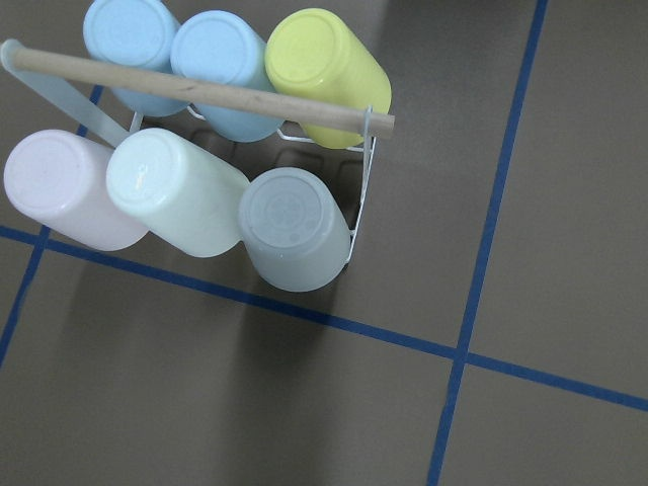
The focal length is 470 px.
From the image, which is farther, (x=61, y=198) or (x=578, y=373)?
(x=578, y=373)

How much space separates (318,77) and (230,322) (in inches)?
9.23

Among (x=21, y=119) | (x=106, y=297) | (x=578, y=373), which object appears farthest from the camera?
(x=21, y=119)

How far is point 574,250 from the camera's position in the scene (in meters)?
0.416

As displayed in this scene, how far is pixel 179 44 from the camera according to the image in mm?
292

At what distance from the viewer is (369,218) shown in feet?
1.407

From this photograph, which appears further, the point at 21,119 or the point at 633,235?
the point at 21,119

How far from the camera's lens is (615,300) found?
40.7 cm

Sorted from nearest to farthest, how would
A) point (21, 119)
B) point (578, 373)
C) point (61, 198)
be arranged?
point (61, 198), point (578, 373), point (21, 119)

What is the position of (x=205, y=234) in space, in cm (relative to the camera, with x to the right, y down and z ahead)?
(-7.9, -0.5, 30.9)

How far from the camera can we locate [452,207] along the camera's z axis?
42.8 cm

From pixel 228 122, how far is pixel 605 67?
1.198 feet

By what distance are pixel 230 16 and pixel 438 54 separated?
238mm

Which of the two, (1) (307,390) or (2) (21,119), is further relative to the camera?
(2) (21,119)

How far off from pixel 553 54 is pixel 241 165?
0.316 metres

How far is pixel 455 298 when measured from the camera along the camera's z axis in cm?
41.4

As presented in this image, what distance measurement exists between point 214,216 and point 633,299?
36.2cm

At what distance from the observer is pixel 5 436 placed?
0.412m

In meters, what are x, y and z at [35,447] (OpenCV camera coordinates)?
(-0.255, 0.181, 0.410)

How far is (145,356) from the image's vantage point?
0.418m

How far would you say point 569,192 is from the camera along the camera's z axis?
42.5 centimetres

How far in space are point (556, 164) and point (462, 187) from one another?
8.9 cm

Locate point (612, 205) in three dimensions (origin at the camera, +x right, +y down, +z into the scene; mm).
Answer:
(259, -33, 421)
